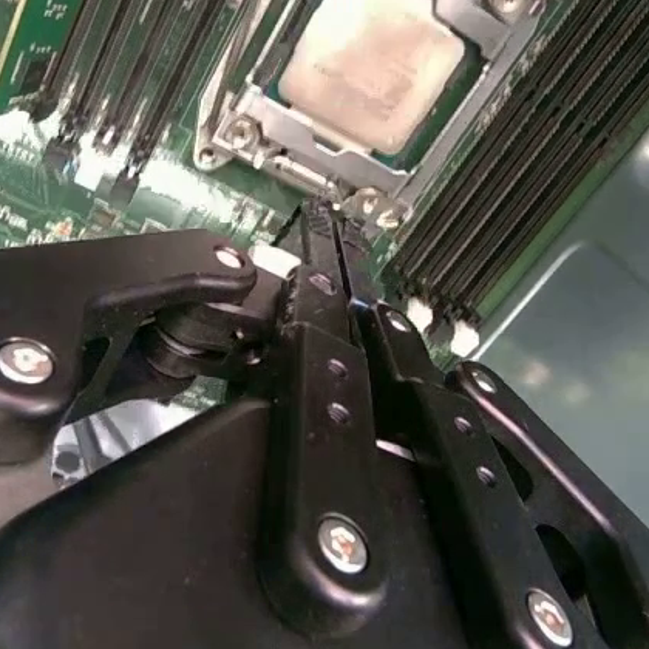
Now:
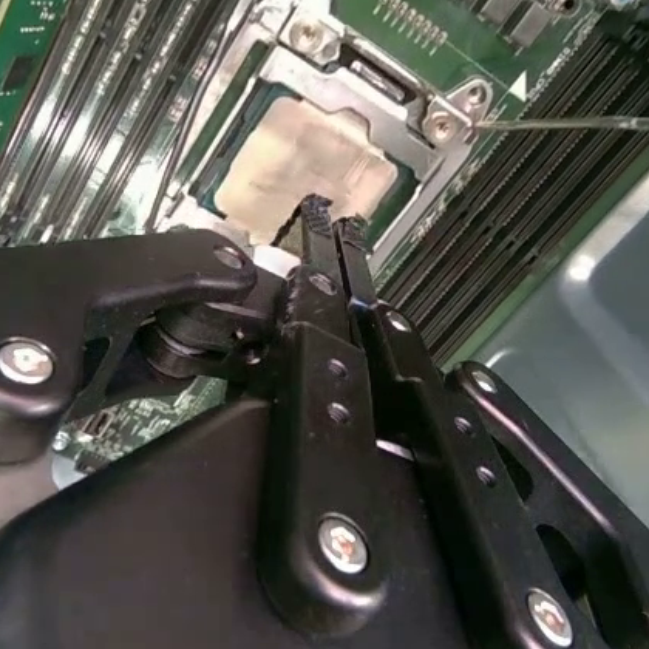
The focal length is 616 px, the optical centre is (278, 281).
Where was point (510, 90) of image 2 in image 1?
out of view
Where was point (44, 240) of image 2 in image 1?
[106, 141]
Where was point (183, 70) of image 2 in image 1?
out of view
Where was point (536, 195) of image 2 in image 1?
[606, 72]
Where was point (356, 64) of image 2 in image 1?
out of view
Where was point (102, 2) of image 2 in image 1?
out of view
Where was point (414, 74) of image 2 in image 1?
out of view
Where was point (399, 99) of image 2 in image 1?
out of view
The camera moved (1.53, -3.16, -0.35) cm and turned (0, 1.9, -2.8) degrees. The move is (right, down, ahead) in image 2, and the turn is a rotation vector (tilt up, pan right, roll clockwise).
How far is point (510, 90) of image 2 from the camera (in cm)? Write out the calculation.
Same point in image 1: out of view, so can't triangulate
Depth by eye: about 17.4 cm
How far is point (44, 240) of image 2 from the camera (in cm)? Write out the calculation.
Same point in image 1: (106, 141)
Lens distortion: small
Corrected for the turn = (106, 141) rotated by (0, -1.9, 2.8) degrees = (91, 131)
Shift in y = 131 - 240 = -109 px
Pixels from centre = 131 - 281 = -150 px
Depth = (focal length * move down - pixels from centre * move ahead) / shift = (616 * (-3.16) - (-150) * (-0.35)) / (-109) = (-1946.56 - 52.5) / (-109) = -1999.06 / (-109) = 18.3 cm
